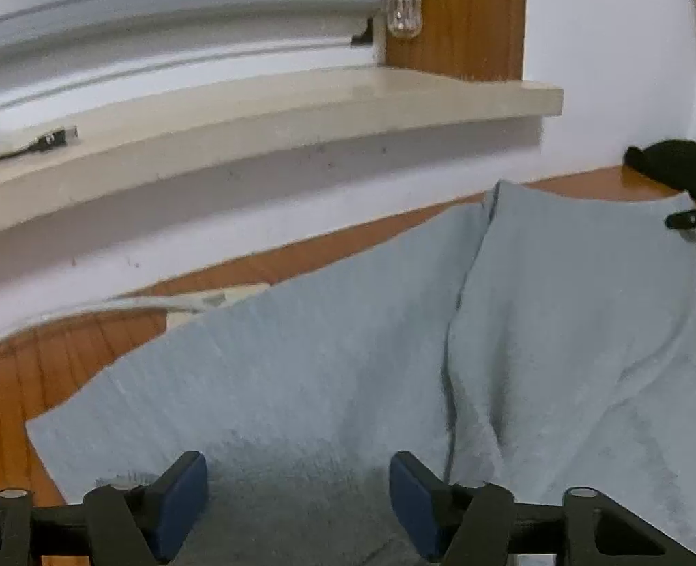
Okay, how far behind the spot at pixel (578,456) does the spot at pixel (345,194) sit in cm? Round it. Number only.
19
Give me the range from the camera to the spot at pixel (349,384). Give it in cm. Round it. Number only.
24
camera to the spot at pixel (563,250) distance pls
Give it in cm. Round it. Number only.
36
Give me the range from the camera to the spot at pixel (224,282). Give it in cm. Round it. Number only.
34
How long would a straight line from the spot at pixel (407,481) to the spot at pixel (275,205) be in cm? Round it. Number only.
28
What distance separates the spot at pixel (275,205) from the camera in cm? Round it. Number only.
37
